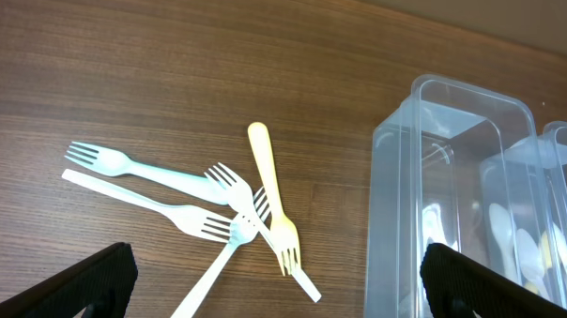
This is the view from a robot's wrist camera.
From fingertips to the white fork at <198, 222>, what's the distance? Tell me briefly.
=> About 0.214m straight-line.
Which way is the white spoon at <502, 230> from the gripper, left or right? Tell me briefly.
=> Should be right.
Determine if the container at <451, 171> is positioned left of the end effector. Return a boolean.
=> false
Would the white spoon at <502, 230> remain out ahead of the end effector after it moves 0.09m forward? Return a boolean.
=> true
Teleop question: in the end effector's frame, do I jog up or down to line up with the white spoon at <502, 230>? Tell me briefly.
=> It's down in the gripper's frame.
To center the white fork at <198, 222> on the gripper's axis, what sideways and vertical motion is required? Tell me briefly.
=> The gripper should go 0.078m to the left and 0.119m down.
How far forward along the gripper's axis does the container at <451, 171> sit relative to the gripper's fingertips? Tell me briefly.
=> 0.256m along the approach axis.
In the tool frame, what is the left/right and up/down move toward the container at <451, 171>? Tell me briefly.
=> Go 0.211m to the right and 0.117m down.
